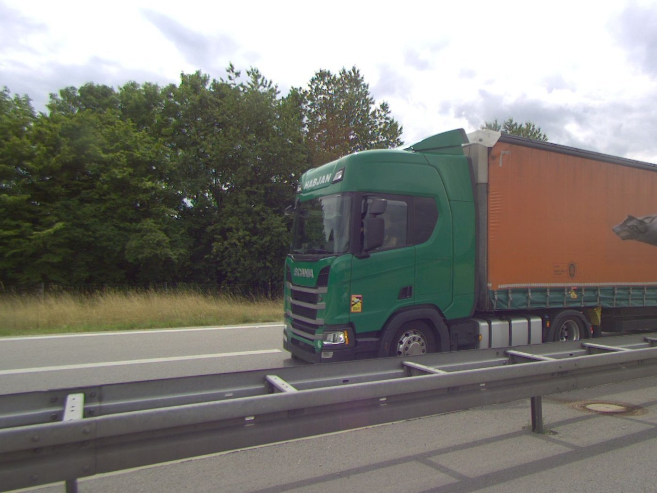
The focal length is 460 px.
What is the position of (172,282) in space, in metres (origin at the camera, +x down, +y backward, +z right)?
(2.16, -29.11, -9.51)

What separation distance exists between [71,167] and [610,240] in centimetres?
3148

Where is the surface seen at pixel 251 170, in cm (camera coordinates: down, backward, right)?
(-449, -2930, -469)

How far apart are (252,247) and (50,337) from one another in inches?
710

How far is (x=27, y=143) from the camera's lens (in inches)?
994

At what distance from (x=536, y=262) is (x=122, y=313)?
1436 centimetres

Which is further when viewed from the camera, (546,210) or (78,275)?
(78,275)

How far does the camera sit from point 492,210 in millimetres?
8040

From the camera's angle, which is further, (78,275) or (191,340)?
(78,275)

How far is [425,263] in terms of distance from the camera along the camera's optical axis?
24.2 feet

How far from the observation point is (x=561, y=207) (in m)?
8.72

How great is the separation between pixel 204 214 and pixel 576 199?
2515 cm

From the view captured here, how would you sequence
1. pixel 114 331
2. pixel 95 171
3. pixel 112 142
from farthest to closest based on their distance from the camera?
pixel 95 171, pixel 112 142, pixel 114 331

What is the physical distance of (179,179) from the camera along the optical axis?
31203 mm

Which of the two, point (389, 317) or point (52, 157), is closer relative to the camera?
point (389, 317)

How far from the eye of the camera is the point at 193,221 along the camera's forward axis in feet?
98.1

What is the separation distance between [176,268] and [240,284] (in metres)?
4.36

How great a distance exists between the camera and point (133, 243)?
2571cm

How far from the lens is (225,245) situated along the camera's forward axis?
31.1 meters

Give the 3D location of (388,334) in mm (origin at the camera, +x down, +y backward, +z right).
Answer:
(1410, -7654, 1007)

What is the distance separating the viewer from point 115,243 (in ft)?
85.1

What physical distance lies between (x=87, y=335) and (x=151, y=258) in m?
17.3

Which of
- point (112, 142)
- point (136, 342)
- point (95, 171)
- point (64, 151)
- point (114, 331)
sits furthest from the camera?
point (95, 171)
